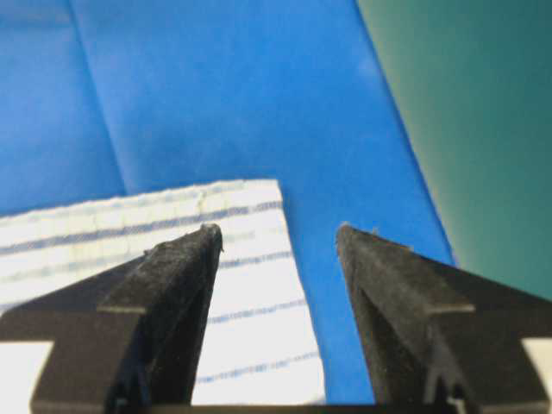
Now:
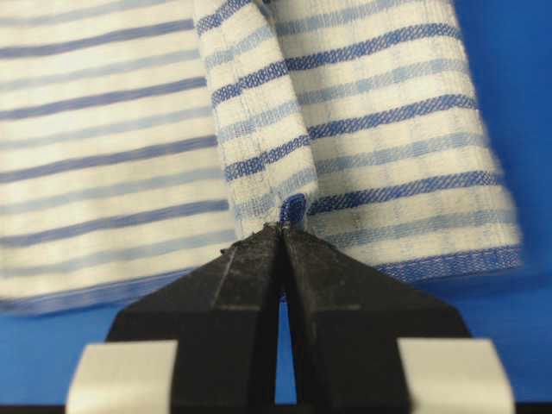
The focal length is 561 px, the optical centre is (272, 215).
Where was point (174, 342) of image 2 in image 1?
on the gripper
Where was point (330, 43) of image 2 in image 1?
out of view
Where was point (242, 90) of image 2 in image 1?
out of view
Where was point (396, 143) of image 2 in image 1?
out of view
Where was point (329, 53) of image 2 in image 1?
out of view
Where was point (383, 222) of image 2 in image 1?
out of view
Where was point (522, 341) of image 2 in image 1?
out of view
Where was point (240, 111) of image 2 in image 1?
out of view
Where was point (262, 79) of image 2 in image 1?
out of view
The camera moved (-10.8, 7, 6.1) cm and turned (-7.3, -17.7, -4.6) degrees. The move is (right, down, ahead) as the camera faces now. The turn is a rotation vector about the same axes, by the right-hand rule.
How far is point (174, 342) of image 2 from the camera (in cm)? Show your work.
In image 1: it moves with the camera, so can't triangulate
Depth by eye ≈ 7.9 cm
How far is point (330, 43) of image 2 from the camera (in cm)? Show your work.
In image 1: out of view, so can't triangulate
Depth by eye ≈ 22.4 cm
